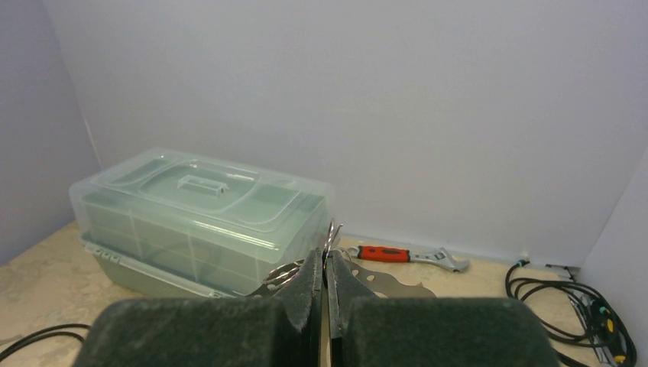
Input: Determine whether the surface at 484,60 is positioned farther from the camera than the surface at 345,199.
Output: No.
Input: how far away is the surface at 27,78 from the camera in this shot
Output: 694mm.
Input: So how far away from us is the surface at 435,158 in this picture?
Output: 658mm.
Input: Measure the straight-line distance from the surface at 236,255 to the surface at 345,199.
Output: 359mm.
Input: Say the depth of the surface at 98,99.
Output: 786mm.
